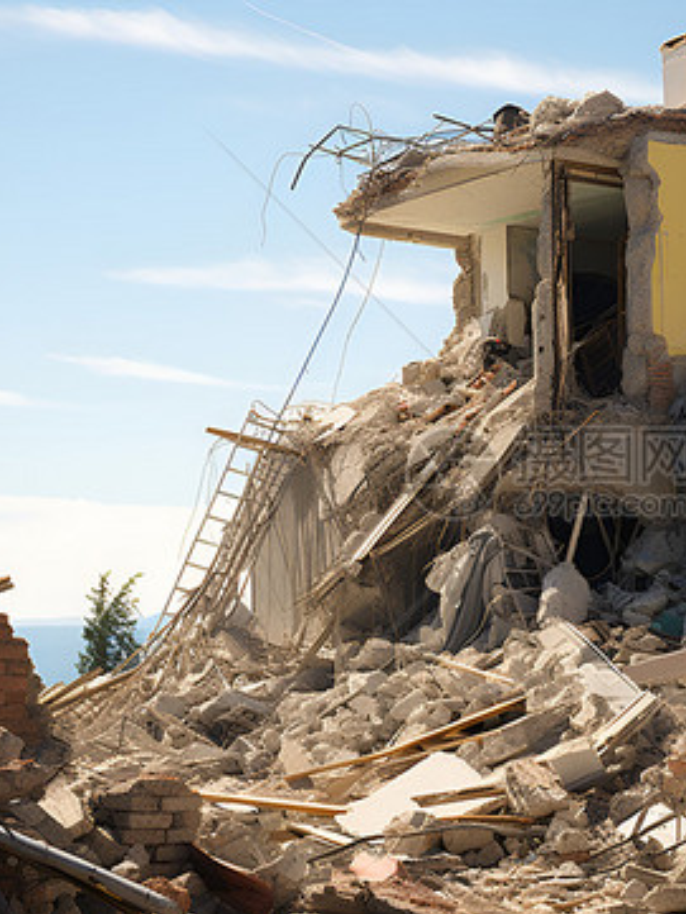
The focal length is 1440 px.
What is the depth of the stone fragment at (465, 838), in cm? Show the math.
Edge pixels: (442, 843), (494, 835)
True size ≈ 37.6 cm
Size in pixels = √((494 - 442)² + (843 - 835)²) = 53 px
Depth = focal length · true size / size in pixels = 1440 · 37.6 / 53 = 1021.6 cm
